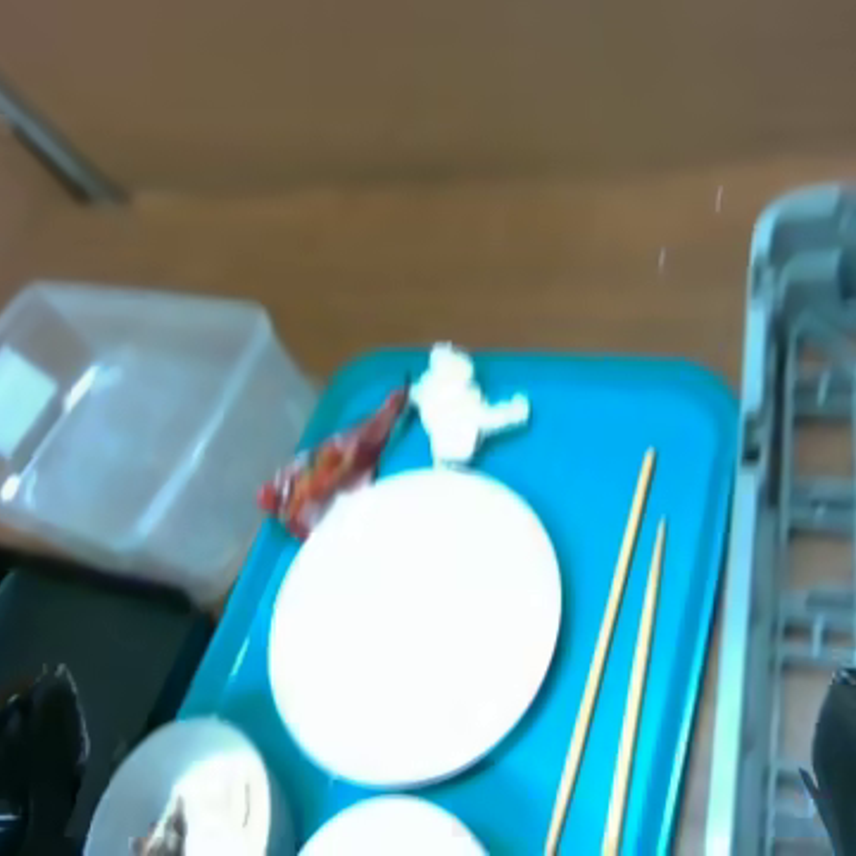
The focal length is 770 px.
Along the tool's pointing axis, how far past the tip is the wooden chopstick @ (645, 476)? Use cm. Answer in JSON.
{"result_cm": 32.8}
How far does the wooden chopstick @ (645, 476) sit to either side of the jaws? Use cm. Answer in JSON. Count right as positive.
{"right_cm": 11.5}
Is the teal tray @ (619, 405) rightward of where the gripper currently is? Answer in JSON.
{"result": true}
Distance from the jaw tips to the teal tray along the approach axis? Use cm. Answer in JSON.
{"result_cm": 38.2}
